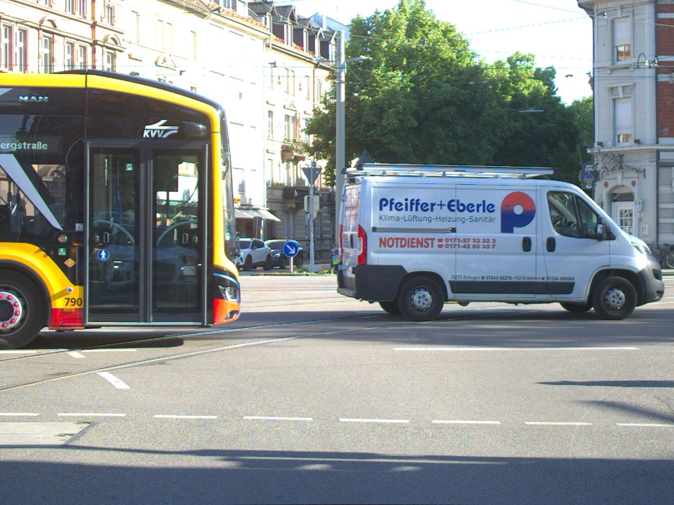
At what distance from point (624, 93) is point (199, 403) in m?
49.6

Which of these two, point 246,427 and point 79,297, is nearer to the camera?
point 246,427

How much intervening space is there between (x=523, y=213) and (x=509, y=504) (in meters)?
14.1

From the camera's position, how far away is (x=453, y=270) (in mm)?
21547

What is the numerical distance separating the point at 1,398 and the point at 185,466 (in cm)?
372

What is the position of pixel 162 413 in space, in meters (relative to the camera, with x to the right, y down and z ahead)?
(-1.34, 1.23, 11.12)

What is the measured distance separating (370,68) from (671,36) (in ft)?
53.9

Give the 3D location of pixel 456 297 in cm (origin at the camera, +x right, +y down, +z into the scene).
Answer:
(179, 67, 2154)

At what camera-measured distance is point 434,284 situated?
2150cm

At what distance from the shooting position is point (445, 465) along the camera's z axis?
9.09 metres

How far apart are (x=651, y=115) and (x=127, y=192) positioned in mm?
44233

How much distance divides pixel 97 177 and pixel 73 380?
3762 mm

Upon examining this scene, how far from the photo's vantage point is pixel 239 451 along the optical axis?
9.43 m

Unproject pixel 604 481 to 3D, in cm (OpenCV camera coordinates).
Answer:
(160, 137, 867)

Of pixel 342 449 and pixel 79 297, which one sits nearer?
pixel 342 449

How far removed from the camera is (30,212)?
18.6 meters

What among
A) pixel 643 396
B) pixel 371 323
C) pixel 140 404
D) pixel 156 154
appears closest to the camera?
pixel 140 404

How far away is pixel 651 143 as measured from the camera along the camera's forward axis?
57.8m

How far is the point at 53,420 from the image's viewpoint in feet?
34.6

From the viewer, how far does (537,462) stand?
929 cm

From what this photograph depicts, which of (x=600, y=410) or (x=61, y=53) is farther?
(x=61, y=53)

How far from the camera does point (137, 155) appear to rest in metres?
16.6

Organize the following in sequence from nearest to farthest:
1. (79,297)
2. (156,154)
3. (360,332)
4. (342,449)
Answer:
(342,449) < (156,154) < (79,297) < (360,332)
